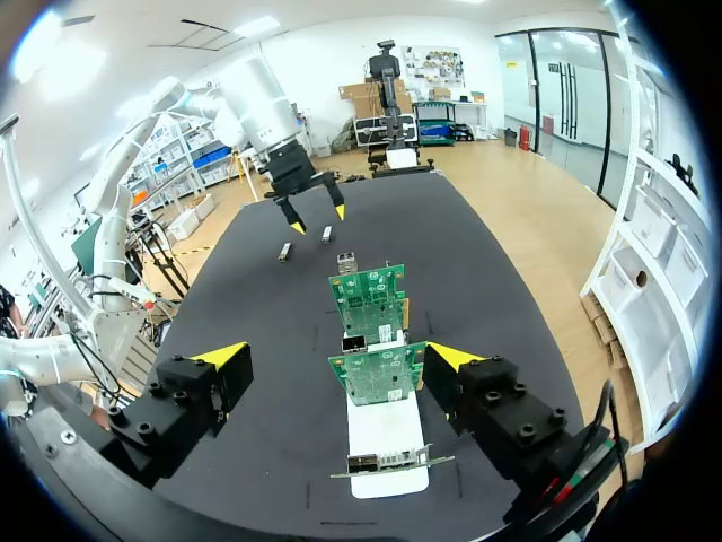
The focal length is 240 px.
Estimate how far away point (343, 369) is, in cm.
15.5
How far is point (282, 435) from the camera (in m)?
0.224
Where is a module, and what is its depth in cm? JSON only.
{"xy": [369, 304], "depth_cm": 22.4}
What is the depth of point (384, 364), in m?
0.152
